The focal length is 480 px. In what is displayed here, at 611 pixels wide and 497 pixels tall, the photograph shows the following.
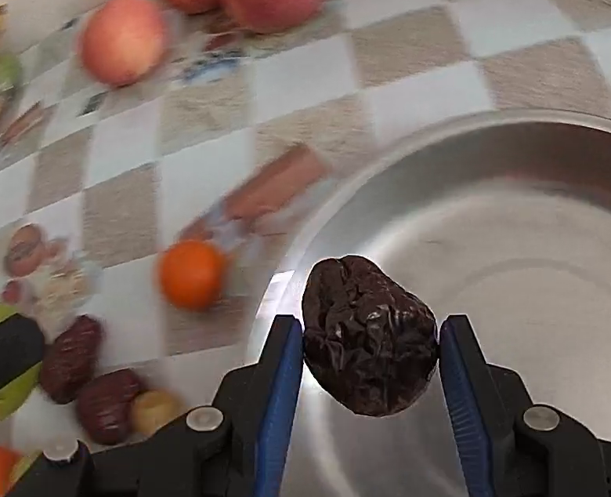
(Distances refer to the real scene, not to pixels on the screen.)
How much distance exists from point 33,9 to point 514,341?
0.53m

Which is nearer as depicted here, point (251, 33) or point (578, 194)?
point (578, 194)

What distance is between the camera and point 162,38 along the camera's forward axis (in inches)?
12.75

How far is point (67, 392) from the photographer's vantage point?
0.23m

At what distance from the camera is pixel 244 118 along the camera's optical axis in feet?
0.90

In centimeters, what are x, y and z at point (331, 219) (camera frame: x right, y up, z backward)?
(1.1, 1.2, -20.4)

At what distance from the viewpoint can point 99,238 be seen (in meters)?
0.29

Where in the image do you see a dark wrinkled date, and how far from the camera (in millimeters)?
(368,349), 115 millimeters

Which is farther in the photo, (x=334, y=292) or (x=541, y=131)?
(x=541, y=131)

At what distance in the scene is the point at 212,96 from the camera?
0.970 feet

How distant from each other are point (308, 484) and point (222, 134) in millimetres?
196

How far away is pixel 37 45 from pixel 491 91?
48.1 cm

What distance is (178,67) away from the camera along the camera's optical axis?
328 mm

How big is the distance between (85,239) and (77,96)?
150 mm

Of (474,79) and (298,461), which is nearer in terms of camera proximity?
(298,461)

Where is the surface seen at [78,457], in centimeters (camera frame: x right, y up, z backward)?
(-3.9, -3.6, -7.0)

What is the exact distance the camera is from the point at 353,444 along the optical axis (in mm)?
192

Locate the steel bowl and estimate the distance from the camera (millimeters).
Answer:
(603,294), 179 millimeters

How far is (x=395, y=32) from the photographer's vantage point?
0.27 meters
